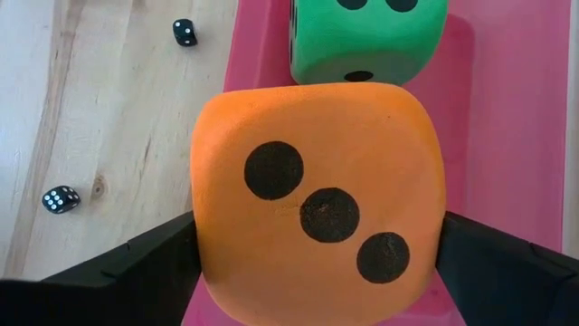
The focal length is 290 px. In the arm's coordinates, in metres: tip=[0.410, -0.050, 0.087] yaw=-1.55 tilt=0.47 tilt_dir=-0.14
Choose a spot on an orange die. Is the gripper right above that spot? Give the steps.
Orange die: at (318, 172)
Where the gripper would land: (319, 216)
Error right in the image ≈ -0.005 m
Error up in the image ≈ 0.014 m
Image right, in the arm's axes = (cos(yaw), sin(yaw)) = (cos(-1.55), sin(-1.55)) = (0.021, -1.000)
Image up, in the arm's axes = (-sin(yaw), cos(yaw)) = (1.000, 0.021)
Move = error right × image right + error up × image up = -0.005 × (0.021, -1.000) + 0.014 × (1.000, 0.021) = (0.014, 0.005) m
New position = tip + move = (0.410, -0.050) + (0.014, 0.005) = (0.424, -0.045) m
Distance to move = √(0.014² + 0.005²) = 0.015 m
Lined up (within 0.02 m)? 0.015 < 0.02, so yes
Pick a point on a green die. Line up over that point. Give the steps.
Green die: at (363, 40)
Where the gripper would land: (319, 216)
Error right in the image ≈ 0.027 m
Error up in the image ≈ 0.084 m
Image right, in the arm's axes = (cos(yaw), sin(yaw)) = (cos(-1.55), sin(-1.55)) = (0.021, -1.000)
Image up, in the arm's axes = (-sin(yaw), cos(yaw)) = (1.000, 0.021)
Move = error right × image right + error up × image up = 0.027 × (0.021, -1.000) + 0.084 × (1.000, 0.021) = (0.085, -0.025) m
New position = tip + move = (0.410, -0.050) + (0.085, -0.025) = (0.495, -0.075) m
Distance to move = √(0.085² + (-0.025)²) = 0.089 m
Lined up before the move (within 0.02 m)? 0.089 ≥ 0.02, so no
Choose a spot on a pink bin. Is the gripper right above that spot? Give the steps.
Pink bin: at (489, 87)
Where the gripper would land: (319, 216)
Error right in the image ≈ 0.142 m
Error up in the image ≈ 0.087 m
Image right, in the arm's axes = (cos(yaw), sin(yaw)) = (cos(-1.55), sin(-1.55)) = (0.021, -1.000)
Image up, in the arm's axes = (-sin(yaw), cos(yaw)) = (1.000, 0.021)
Move = error right × image right + error up × image up = 0.142 × (0.021, -1.000) + 0.087 × (1.000, 0.021) = (0.090, -0.140) m
New position = tip + move = (0.410, -0.050) + (0.090, -0.140) = (0.500, -0.190) m
Distance to move = √(0.090² + (-0.140)²) = 0.166 m
Lined up (within 0.02 m)? 0.166 ≥ 0.02, so no
